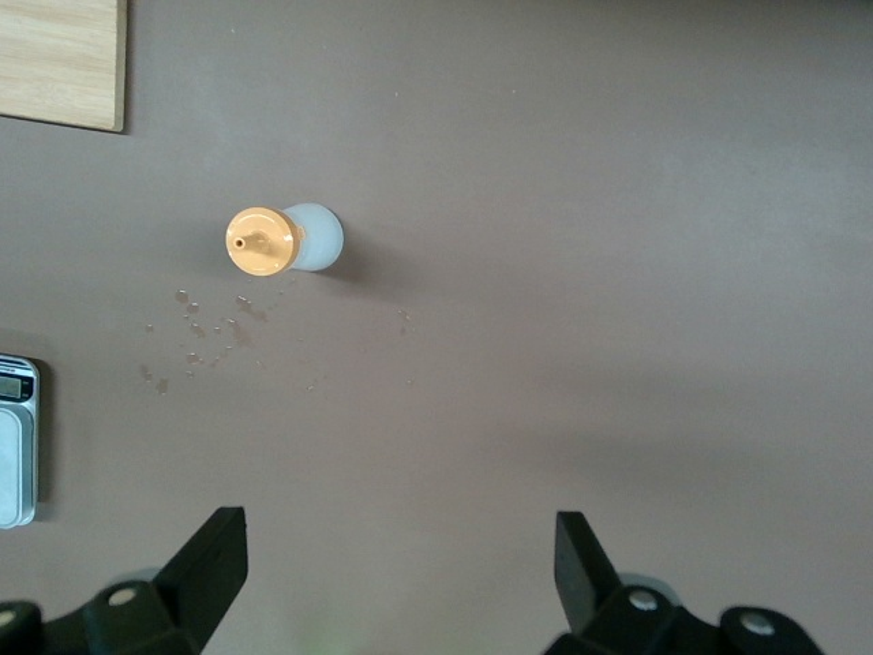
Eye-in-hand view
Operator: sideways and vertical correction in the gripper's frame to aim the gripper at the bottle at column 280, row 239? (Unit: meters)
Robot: Go 0.11 m left and 0.10 m up.
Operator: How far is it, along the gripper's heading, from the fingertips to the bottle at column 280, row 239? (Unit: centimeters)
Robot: 26 cm in the pointing direction.
